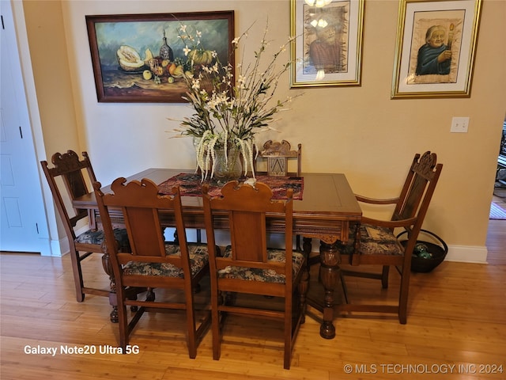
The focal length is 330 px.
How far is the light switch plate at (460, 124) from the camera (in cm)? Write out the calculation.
Edges: (450, 125), (468, 124)
True size ~ 14.0 cm
Size in the image = sqrt((468 - 450)**2 + (125 - 124)**2) = 18 px
Depth = focal length * true size / size in the image = 330 * 14.0 / 18 = 256.7 cm
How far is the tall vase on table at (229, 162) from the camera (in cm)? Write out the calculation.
Edges: (228, 148), (228, 181)
True size ~ 21.3 cm
Size in the image = 181 - 148 = 33 px
Depth = focal length * true size / size in the image = 330 * 21.3 / 33 = 213.0 cm
